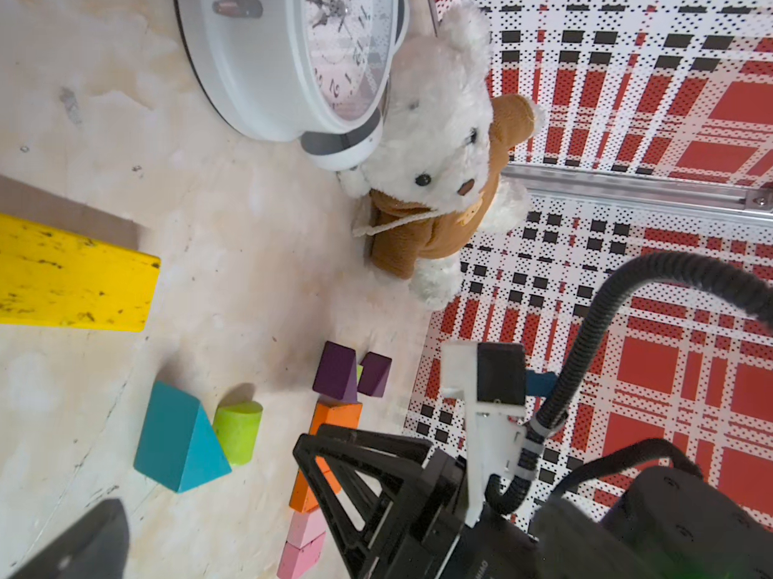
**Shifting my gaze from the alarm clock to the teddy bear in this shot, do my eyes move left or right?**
right

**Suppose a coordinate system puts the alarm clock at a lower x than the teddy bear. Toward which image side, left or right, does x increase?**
right

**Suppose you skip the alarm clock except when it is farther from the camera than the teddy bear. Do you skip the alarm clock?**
yes

